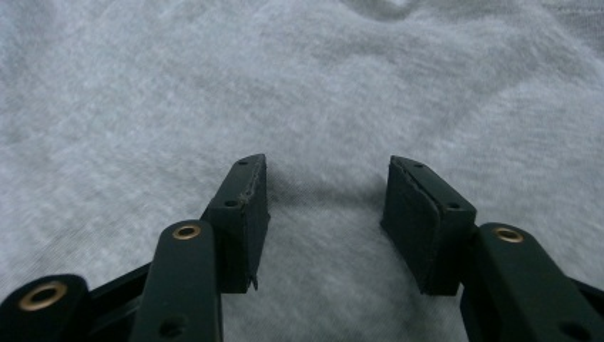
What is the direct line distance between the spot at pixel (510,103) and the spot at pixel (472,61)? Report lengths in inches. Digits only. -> 1.1
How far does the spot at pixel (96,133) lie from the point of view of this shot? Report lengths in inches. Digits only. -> 5.4
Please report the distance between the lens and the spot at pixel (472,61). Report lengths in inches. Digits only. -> 6.0
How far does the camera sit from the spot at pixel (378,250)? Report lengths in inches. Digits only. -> 4.1
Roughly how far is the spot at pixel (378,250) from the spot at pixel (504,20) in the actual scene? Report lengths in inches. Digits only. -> 5.8
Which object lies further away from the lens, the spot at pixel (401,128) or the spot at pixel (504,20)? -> spot at pixel (504,20)
